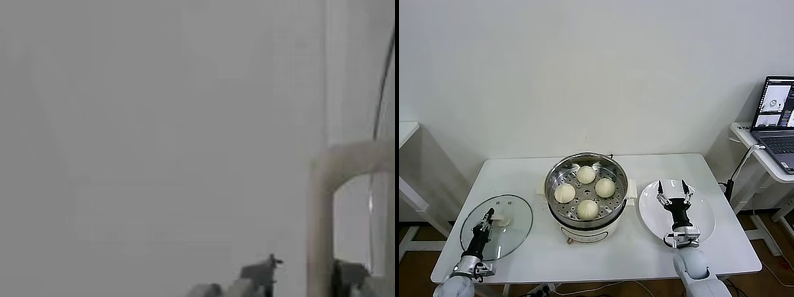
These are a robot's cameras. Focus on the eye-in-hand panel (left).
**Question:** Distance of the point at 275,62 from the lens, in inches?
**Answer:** 20.8 in

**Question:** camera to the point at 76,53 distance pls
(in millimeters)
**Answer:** 529 mm

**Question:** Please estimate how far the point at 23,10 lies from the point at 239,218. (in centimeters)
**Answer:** 32.0 cm

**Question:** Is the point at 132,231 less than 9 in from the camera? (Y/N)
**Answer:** N

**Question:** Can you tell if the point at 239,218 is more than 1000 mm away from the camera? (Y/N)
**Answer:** N

